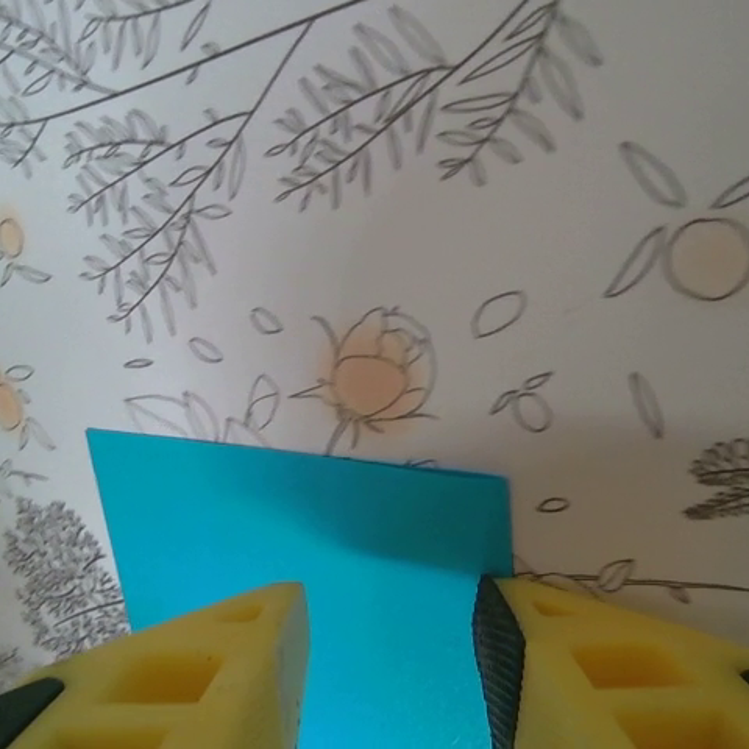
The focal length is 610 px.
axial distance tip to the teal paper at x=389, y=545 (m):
0.009
